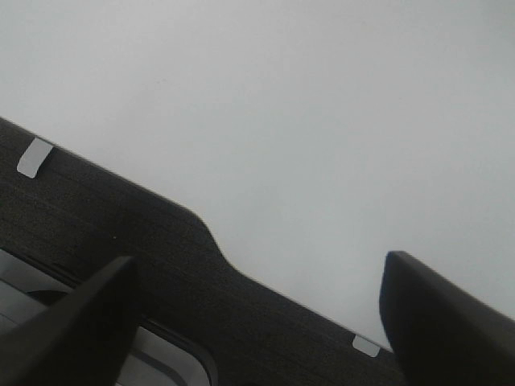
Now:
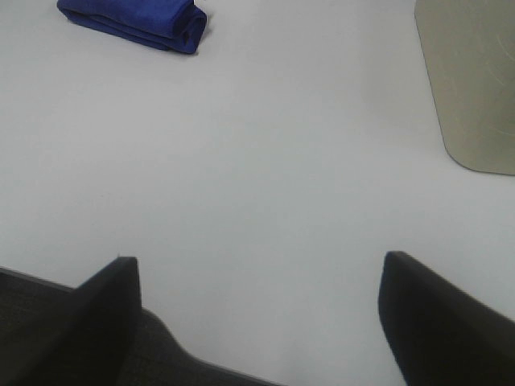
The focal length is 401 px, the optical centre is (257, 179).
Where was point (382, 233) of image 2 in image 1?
[464, 180]
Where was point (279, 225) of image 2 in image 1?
[344, 148]
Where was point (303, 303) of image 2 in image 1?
[353, 239]
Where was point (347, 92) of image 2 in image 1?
out of view
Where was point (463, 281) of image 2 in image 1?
out of view
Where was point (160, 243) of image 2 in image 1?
[210, 145]
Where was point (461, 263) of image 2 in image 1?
out of view
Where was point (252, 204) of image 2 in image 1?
[317, 118]
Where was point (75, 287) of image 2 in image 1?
[119, 176]
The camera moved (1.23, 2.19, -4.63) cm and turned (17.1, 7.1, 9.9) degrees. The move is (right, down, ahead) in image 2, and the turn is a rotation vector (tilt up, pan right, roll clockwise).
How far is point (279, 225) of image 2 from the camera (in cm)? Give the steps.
In image 1: (344, 148)
Lens distortion: small
With the camera's turn undone = (344, 148) rotated by (-17.1, -7.1, -9.9) degrees = (298, 258)
Shift in y = 258 - 225 = 33 px
Pixels from centre = 258 - 179 = 79 px
Depth = (focal length × move down - pixels from centre × move ahead) / shift = (401 × 2.19 - 79 × (-4.63)) / 33 = (878.19 - (-365.77)) / 33 = 1243.96 / 33 = 37.7 cm
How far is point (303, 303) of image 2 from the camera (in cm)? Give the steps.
In image 1: (353, 239)
Lens distortion: small
With the camera's turn undone = (353, 239) rotated by (-17.1, -7.1, -9.9) degrees = (328, 352)
Shift in y = 352 - 303 = 49 px
Pixels from centre = 352 - 179 = 173 px
Depth = (focal length × move down - pixels from centre × move ahead) / shift = (401 × 2.19 - 173 × (-4.63)) / 49 = (878.19 - (-800.99)) / 49 = 1679.18 / 49 = 34.3 cm
